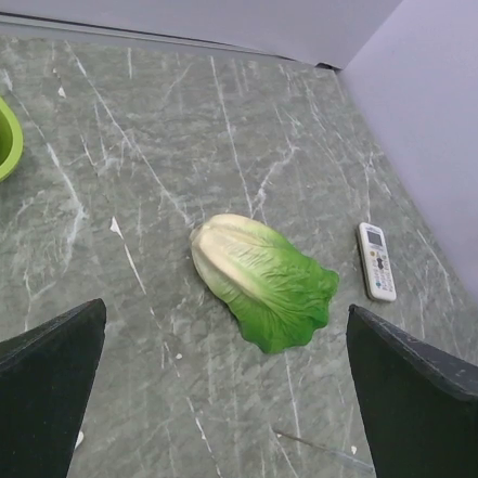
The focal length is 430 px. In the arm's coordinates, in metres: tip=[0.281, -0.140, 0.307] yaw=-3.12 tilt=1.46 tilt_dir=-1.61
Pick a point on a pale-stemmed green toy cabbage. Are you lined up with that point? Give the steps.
Pale-stemmed green toy cabbage: pixel (278, 292)
Where the gripper would land if lowered straight down: (72, 439)
Gap right in the picture: about 0.166 m
Gap up in the picture: about 0.154 m
Picture right, in the arm's axes = (cos(yaw), sin(yaw)) = (cos(-3.12), sin(-3.12)) = (-1.000, -0.022)
Picture up, in the arm's axes = (-sin(yaw), cos(yaw)) = (0.022, -1.000)
Move = gap right * picture right + gap up * picture up = 0.166 * (-1.000, -0.022) + 0.154 * (0.022, -1.000) = (-0.163, -0.158) m
New position = tip + move = (0.281, -0.140) + (-0.163, -0.158) = (0.118, -0.298) m
Length of the move = sqrt((-0.163)^2 + (-0.158)^2) = 0.227 m
Lined up (within 0.02 m)? 0.227 >= 0.02, so no
